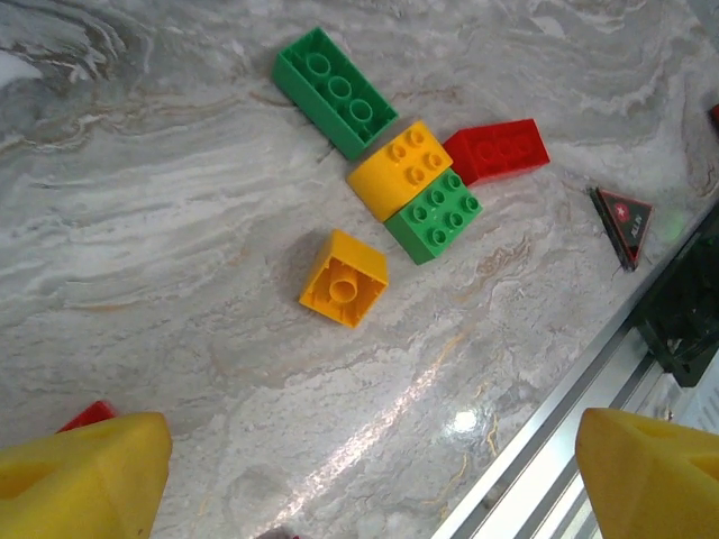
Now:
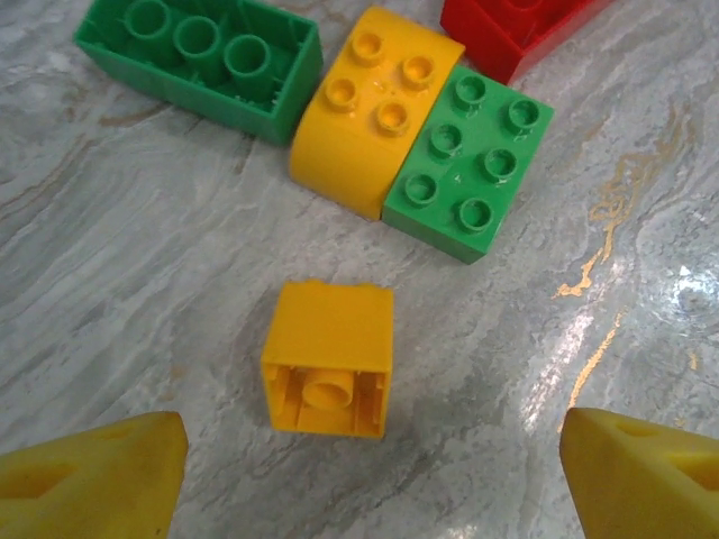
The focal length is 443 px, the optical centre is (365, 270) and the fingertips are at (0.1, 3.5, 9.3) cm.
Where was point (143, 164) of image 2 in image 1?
[266, 129]
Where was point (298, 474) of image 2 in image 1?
[295, 337]
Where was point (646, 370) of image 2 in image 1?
[479, 352]
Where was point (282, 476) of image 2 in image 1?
[285, 335]
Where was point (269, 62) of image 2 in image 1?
[369, 119]
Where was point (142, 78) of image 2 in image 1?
[300, 89]
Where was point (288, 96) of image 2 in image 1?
[374, 140]
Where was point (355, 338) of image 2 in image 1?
[371, 265]
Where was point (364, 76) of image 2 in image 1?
[410, 150]
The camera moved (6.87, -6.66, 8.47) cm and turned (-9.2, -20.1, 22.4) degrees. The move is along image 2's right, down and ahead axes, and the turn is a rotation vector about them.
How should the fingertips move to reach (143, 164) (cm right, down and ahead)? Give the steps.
Same point in image 1: (266, 129)
Lens distortion: small
Corrected for the turn = (266, 129) rotated by (9.2, 20.1, -22.4) degrees = (357, 74)
Shift in x = 357 - 143 = 214 px
Pixels from centre = 357 - 365 = -8 px
Depth = (focal length · move right - pixels from centre · move ahead) / shift = (443 · 6.87 - (-8) · 8.47) / 214 = (3043.41 - (-67.76)) / 214 = 3111.17 / 214 = 14.5 cm
Right of the camera = (x - centre x) · depth / focal length = (143 - 365) · 14.5 / 443 = -7.3 cm
Down from the camera = (y - centre y) · depth / focal length = (164 - 270) · 14.5 / 443 = -3.5 cm
Offset = (right, down, depth) - fingertips = (-7.3, -3.5, 14.5) - (0.1, 3.5, 9.3) = (-7.4, -7.0, 5.2) cm
If I closed now, would that point be between the fingertips? no
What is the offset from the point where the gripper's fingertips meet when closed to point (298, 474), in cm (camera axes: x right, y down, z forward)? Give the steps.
Same point in image 1: (295, 337)
Lens distortion: small
Corrected for the turn = (295, 337) rotated by (9.2, 20.1, -22.4) degrees = (466, 258)
Shift in y = 258 - 474 = -216 px
Pixels from centre = 258 - 270 = -12 px
Depth = (focal length · move down - pixels from centre · move ahead) / shift = (443 · (-6.66) - (-12) · 8.47) / (-216) = (-2950.38 - (-101.64)) / (-216) = -2848.74 / (-216) = 13.2 cm
Right of the camera = (x - centre x) · depth / focal length = (298 - 365) · 13.2 / 443 = -2.0 cm
Down from the camera = (y - centre y) · depth / focal length = (474 - 270) · 13.2 / 443 = 6.1 cm
Offset = (right, down, depth) - fingertips = (-2.0, 6.1, 13.2) - (0.1, 3.5, 9.3) = (-2.1, 2.6, 3.9) cm
If I closed now, would that point be between the fingertips? no
